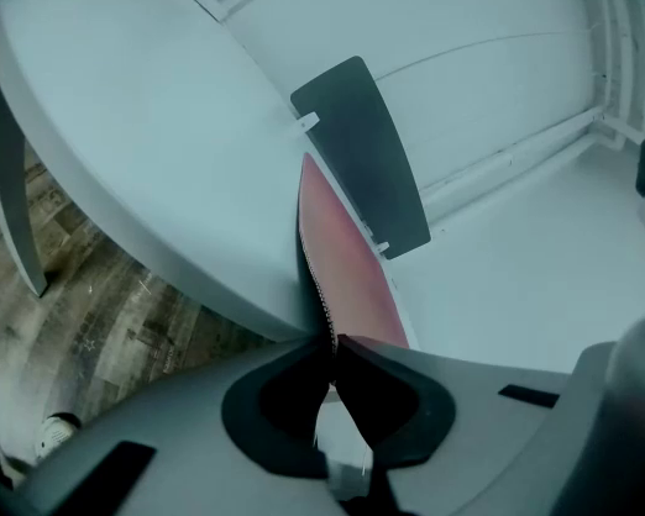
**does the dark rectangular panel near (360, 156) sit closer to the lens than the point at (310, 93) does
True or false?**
False.

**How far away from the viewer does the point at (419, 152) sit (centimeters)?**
60.2cm.

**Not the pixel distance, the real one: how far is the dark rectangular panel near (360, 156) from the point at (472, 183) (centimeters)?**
57.5cm.

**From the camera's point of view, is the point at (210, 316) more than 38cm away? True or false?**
True.

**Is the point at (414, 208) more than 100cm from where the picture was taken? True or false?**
False.

